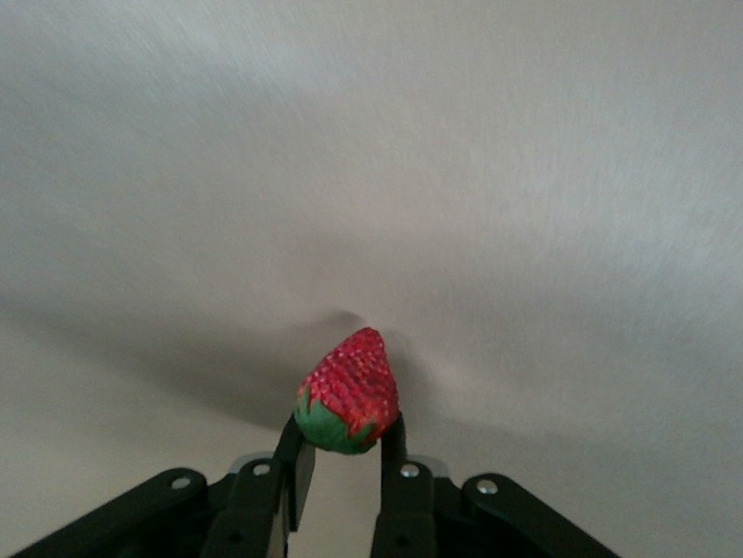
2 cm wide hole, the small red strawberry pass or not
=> no
